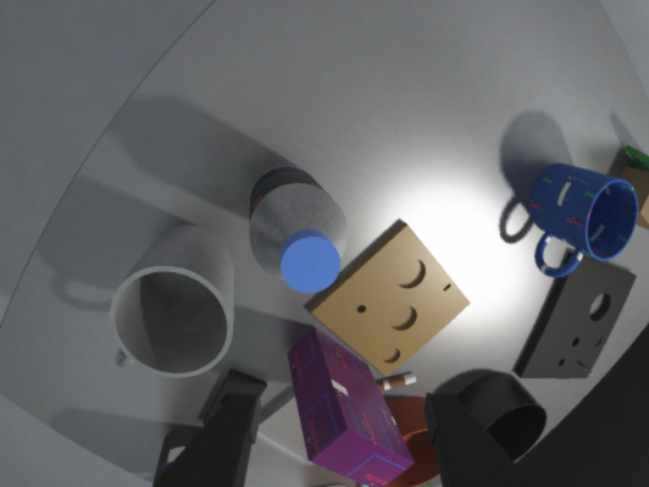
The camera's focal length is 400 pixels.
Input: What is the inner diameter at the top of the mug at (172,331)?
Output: around 8.0 centimeters
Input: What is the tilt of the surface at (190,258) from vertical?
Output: around 1°
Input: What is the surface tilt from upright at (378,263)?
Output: around 89°
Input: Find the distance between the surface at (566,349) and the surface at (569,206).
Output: around 24.2 centimeters
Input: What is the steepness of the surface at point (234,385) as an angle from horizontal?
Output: around 0°
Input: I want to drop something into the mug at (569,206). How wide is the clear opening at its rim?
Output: around 7.8 centimeters
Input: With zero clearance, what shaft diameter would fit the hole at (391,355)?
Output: around 2.0 centimeters
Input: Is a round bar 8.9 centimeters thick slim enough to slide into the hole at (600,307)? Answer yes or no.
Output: no
